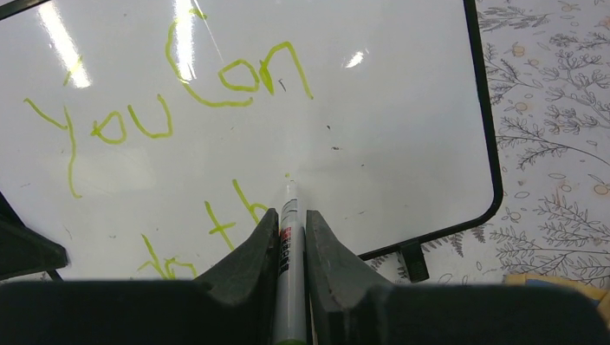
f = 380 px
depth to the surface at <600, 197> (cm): 27.4
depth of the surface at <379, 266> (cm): 27.7
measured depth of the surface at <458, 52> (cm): 20.5
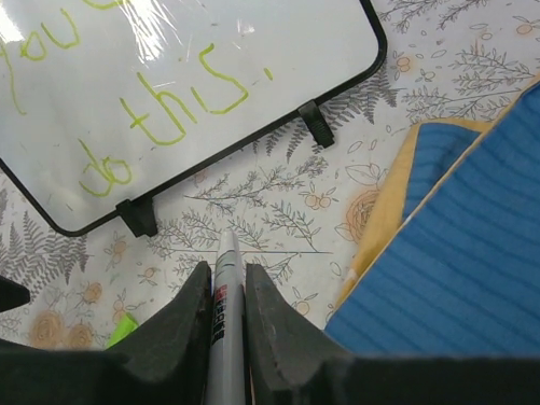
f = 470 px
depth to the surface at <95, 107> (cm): 33.6
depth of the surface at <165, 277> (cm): 35.8
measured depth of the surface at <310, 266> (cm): 31.5
